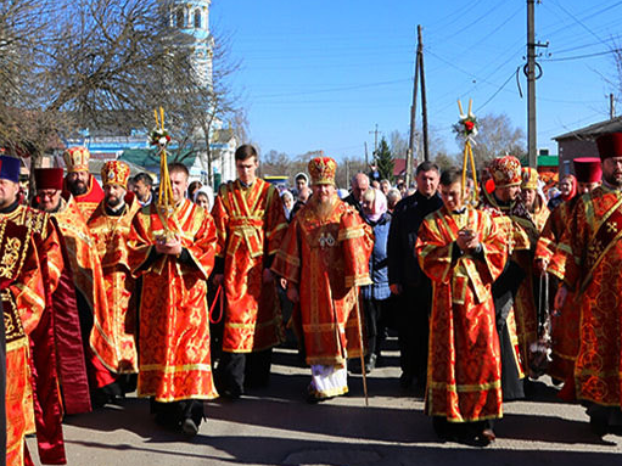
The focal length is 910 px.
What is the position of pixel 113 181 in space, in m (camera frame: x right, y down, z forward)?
(-1.76, -0.46, 8.18)

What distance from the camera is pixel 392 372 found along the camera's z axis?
9.77 meters

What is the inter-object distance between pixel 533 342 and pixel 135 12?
18555 millimetres

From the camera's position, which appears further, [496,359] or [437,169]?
[437,169]

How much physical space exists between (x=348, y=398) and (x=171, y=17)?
61.9 feet

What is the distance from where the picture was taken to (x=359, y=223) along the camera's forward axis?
8.21 meters

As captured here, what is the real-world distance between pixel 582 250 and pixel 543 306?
151 centimetres

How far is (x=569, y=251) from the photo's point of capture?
23.1 ft

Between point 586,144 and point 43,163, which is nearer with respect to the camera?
point 43,163

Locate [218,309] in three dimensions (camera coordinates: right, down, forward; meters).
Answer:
(-0.84, 0.70, 8.32)

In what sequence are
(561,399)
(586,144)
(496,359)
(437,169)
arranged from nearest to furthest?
(496,359)
(561,399)
(437,169)
(586,144)

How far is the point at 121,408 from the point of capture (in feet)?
27.0

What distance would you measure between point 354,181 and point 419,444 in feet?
18.2

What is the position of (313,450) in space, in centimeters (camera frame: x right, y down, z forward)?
(2, 157, 659)

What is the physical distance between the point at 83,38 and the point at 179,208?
17.2 m

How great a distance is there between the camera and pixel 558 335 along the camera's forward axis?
7846 millimetres

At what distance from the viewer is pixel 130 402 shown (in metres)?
8.51

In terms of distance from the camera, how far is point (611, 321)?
6.59 metres

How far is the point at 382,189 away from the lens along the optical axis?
50.6ft

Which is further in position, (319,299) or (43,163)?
(43,163)

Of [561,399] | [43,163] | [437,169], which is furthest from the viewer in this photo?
[43,163]

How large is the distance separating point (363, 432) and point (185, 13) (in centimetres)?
2401

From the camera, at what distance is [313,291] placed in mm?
8415
